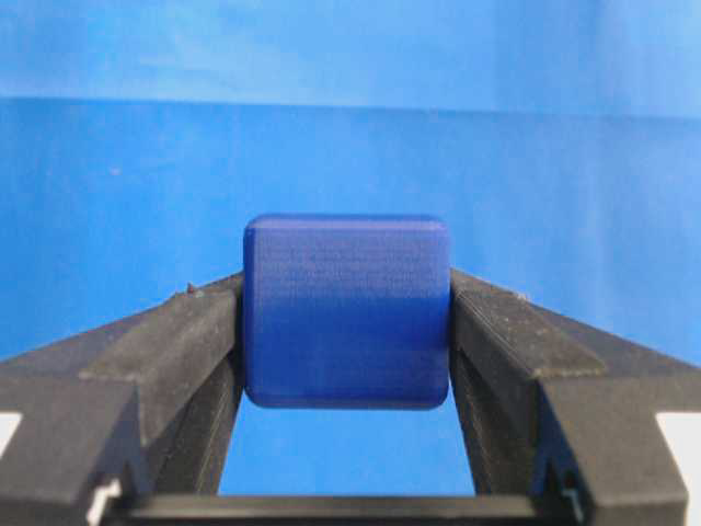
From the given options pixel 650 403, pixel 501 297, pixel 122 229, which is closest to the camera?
pixel 650 403

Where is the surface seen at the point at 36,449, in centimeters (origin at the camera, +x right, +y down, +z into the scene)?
(-3.9, 2.5, 9.0)

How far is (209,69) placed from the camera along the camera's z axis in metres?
0.37

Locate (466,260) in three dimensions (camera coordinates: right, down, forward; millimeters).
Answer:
(66, 1, 363)

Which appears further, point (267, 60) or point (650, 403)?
point (267, 60)

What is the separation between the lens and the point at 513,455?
124mm

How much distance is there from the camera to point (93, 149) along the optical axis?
0.37 metres

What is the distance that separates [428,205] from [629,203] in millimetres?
106

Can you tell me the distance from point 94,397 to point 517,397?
0.06m

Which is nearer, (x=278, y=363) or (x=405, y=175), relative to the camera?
(x=278, y=363)

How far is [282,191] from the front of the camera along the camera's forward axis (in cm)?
36.5

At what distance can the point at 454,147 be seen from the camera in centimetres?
36.8

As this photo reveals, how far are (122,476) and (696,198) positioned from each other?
0.36 meters

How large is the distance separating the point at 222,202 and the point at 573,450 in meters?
0.30

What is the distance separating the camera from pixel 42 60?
37.1 centimetres

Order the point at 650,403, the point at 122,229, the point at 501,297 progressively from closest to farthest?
the point at 650,403 < the point at 501,297 < the point at 122,229

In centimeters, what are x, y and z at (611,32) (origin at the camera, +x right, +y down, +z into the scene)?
(14.8, -12.2, 37.5)

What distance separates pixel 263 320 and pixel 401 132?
247mm

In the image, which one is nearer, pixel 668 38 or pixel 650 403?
pixel 650 403

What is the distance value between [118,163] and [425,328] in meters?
0.27

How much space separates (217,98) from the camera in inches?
14.55

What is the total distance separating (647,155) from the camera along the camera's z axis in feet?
1.21

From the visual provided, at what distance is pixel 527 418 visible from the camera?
100 millimetres
